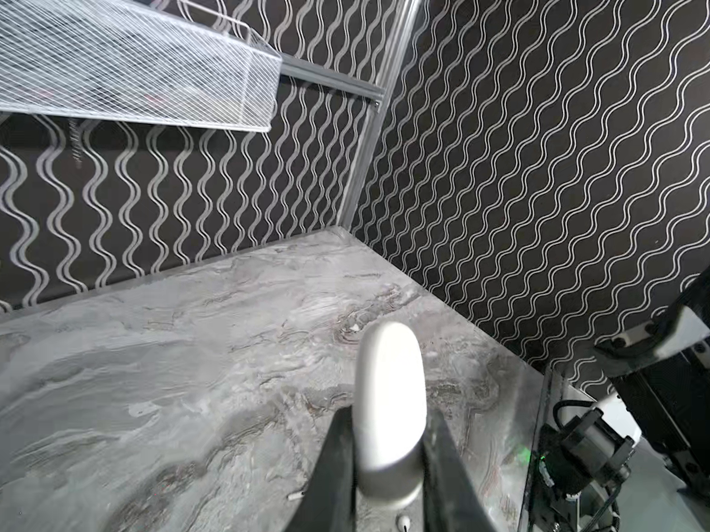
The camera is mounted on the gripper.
How wide must the gripper open to fit around the round white charging case at <390, 375> (meters)? Use a full sentence.
From the image, the width of the round white charging case at <390, 375> is estimated at 0.020 meters.
Depth to the white earbud at <404, 523>, please. In meters, please. Use a full sentence.
Along the camera's viewing axis, the white earbud at <404, 523> is 0.393 meters out.
